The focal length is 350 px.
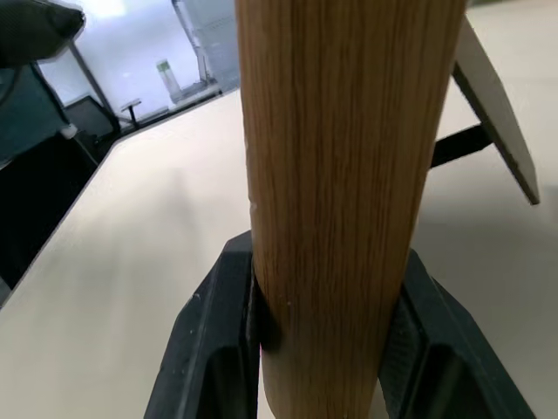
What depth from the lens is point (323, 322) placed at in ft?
0.212

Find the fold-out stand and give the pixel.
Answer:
(493, 97)

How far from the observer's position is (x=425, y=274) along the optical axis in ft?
0.234

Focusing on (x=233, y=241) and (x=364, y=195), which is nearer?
(x=364, y=195)

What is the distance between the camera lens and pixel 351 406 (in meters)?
0.081

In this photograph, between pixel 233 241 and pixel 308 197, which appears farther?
pixel 233 241

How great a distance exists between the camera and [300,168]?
0.056 m

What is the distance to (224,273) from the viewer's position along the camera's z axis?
0.229 feet

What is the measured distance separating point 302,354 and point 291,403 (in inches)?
0.82

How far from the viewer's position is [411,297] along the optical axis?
6.5 centimetres

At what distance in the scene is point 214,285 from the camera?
0.067 m

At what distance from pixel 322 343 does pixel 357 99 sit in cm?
4.6

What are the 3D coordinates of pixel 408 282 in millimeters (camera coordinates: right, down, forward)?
(27, 15, 68)

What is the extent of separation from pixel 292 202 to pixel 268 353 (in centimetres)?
3.8

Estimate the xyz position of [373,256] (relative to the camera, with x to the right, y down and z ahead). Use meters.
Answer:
(0.017, 0.008, 0.061)

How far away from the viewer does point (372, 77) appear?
0.052 metres

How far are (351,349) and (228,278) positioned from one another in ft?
0.094
